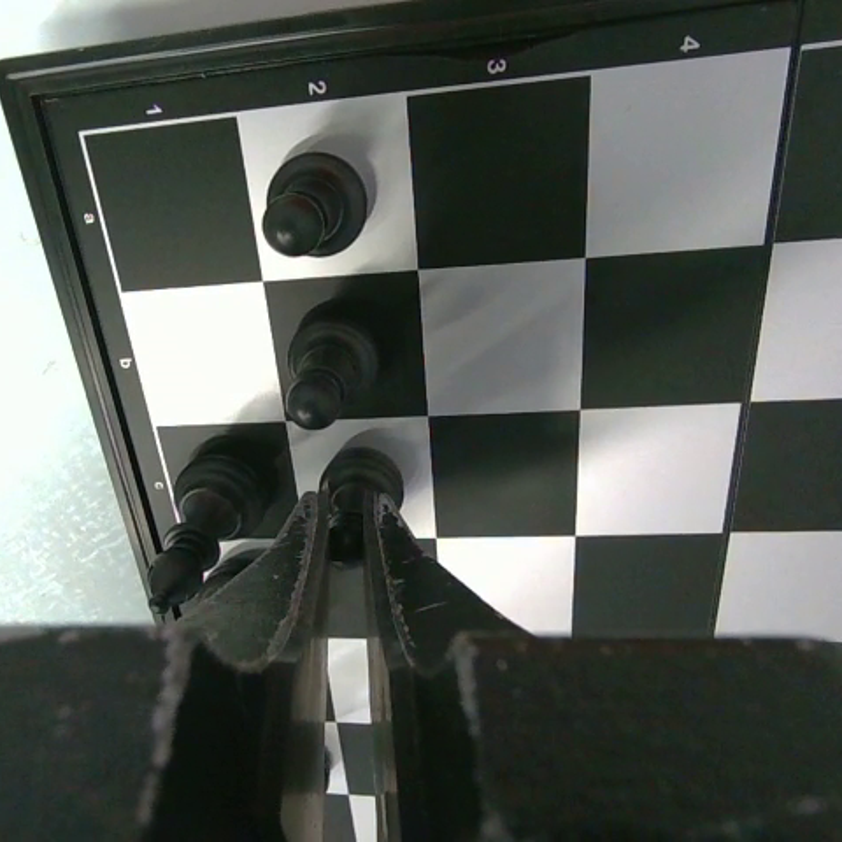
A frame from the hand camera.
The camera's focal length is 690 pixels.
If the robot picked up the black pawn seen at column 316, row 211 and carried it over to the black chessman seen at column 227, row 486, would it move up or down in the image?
down

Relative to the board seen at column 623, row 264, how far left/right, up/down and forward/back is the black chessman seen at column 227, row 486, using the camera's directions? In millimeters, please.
left 88; down 49; forward 24

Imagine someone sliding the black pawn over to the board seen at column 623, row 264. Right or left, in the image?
right

